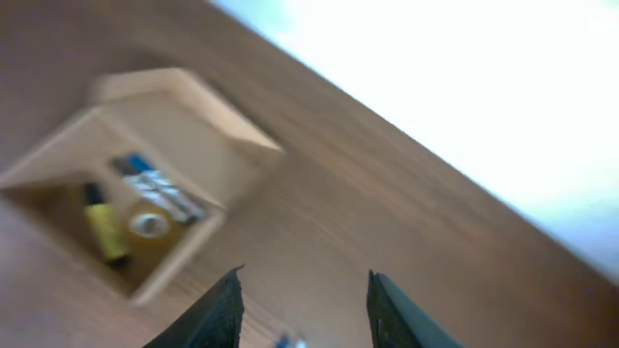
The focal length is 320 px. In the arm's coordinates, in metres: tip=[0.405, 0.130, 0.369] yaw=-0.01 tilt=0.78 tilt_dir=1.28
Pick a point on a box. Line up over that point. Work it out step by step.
Box: at (189, 122)
Where the gripper would land: (235, 276)
Error right in the picture ≈ -0.089 m
Error up in the picture ≈ 0.228 m
Picture right, in the arm's axes = (cos(yaw), sin(yaw)) = (cos(-0.01), sin(-0.01)) = (1.000, -0.010)
Picture up, in the arm's axes = (-sin(yaw), cos(yaw)) = (0.010, 1.000)
Move = error right × picture right + error up × picture up = -0.089 × (1.000, -0.010) + 0.228 × (0.010, 1.000) = (-0.087, 0.229) m
New position = tip + move = (0.405, 0.130) + (-0.087, 0.229) = (0.318, 0.359) m
Length of the move = √((-0.087)² + 0.229²) = 0.245 m
Already lined up (within 0.02 m)? 0.245 ≥ 0.02, so no
